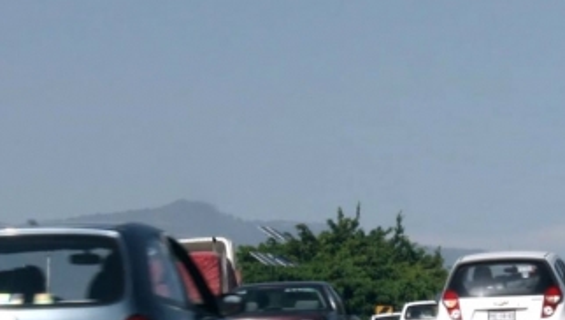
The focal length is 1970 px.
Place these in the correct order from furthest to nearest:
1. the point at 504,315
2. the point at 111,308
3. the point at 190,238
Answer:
the point at 190,238 > the point at 504,315 > the point at 111,308

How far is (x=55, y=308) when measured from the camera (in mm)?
11112

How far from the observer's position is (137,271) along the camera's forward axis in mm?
11396

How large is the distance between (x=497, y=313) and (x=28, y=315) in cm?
1226

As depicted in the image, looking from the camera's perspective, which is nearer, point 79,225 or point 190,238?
point 79,225

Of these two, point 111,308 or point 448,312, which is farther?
point 448,312

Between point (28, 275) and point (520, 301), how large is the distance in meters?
12.1

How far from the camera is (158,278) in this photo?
11815 mm

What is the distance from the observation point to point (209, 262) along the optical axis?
37550mm

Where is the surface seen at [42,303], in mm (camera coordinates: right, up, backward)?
(-1341, -801, -11146)

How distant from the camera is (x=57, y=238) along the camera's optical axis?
11.6m

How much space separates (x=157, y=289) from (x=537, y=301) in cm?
1165

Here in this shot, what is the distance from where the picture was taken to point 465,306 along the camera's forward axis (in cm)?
2283

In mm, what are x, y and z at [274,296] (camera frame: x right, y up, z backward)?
(-109, -1889, -27484)

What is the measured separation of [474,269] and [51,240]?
12.2m

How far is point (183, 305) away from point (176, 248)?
82cm

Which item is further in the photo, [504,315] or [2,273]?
[504,315]

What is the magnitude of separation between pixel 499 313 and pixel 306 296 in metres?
5.38

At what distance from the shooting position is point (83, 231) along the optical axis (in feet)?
38.1

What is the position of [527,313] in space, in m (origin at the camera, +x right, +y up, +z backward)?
(2.81, -1.77, -22.62)

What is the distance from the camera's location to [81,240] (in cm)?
1153

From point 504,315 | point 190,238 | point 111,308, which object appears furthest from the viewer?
point 190,238

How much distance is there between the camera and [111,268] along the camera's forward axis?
37.3 ft
